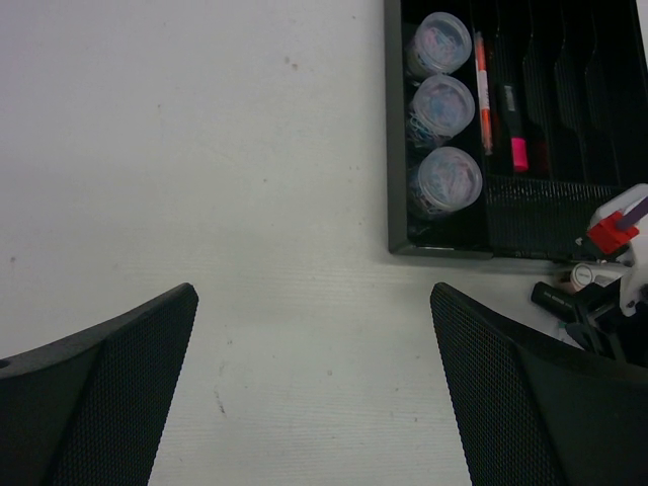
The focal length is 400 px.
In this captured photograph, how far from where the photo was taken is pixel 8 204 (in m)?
0.332

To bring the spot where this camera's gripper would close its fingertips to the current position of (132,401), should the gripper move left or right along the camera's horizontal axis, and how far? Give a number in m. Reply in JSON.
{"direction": "left", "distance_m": 0.045}

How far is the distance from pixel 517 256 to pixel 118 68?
424 mm

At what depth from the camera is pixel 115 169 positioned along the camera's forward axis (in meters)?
0.355

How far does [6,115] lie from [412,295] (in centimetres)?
40.4

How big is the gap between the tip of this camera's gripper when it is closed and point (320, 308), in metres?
0.219

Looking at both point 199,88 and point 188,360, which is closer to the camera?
point 188,360

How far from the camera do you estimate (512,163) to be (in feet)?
1.377

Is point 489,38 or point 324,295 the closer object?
point 324,295

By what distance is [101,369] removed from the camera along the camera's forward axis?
3.60 inches

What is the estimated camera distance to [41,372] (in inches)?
2.91

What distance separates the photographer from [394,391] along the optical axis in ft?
1.185

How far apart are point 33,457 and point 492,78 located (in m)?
0.501

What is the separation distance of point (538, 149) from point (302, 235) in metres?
0.280

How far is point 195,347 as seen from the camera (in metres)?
0.337

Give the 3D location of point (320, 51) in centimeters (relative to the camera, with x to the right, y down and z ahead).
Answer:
(-1.1, -21.0, 42.2)

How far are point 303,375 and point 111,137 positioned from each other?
279 mm

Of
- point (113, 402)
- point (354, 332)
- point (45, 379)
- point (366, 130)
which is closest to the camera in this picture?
point (45, 379)

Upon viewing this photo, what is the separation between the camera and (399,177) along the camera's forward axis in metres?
0.368

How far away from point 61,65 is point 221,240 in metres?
0.224

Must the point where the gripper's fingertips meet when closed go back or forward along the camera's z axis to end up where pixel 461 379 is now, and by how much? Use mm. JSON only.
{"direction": "back", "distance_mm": 30}

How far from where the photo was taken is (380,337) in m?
0.369

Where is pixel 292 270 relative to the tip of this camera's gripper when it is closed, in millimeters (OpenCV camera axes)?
(-28, -2, 218)

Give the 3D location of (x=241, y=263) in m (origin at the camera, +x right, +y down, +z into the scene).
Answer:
(-0.081, 0.016, 0.359)

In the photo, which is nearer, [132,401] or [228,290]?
[132,401]

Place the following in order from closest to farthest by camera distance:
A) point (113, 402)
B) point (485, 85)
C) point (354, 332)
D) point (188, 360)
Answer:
point (113, 402) → point (188, 360) → point (354, 332) → point (485, 85)

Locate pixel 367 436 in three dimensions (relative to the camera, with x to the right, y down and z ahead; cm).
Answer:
(3.2, 16.9, 34.8)
